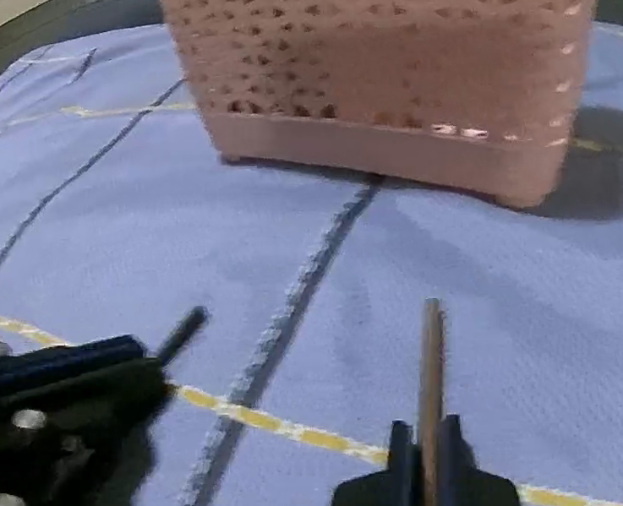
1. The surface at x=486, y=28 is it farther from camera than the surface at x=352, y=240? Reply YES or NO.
NO.
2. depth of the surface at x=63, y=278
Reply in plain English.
8.1 inches from the camera.
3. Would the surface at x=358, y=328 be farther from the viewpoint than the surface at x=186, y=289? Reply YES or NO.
NO.
